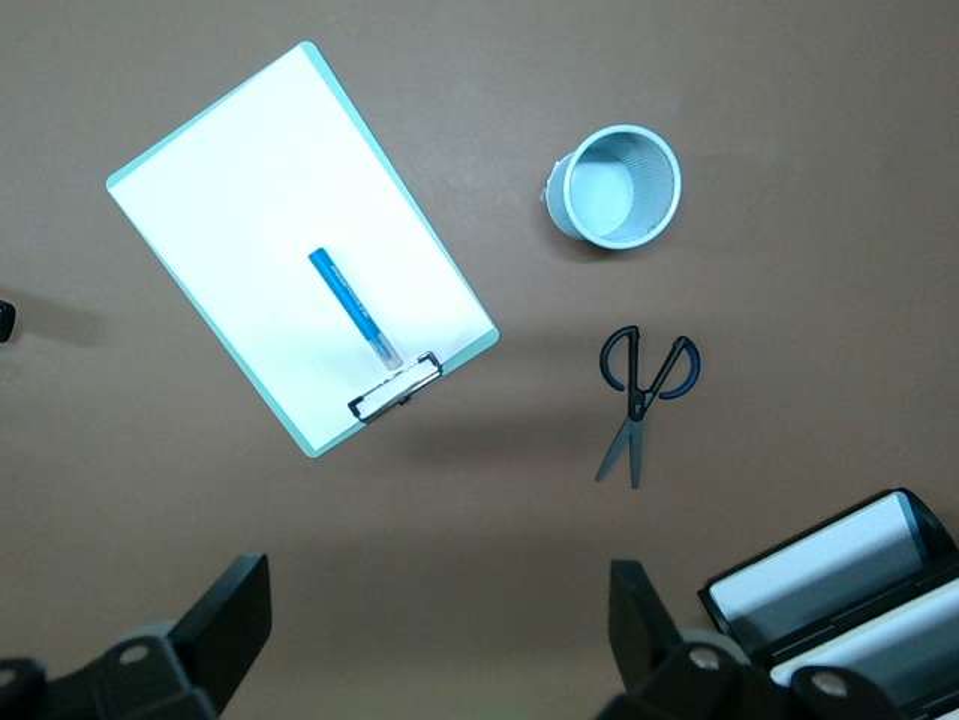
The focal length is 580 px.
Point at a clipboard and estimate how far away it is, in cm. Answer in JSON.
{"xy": [277, 173], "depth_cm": 51.2}
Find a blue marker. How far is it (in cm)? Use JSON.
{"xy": [321, 261], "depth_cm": 51.5}
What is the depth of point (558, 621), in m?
0.614
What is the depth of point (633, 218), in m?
0.510
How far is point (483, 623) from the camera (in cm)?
61.1
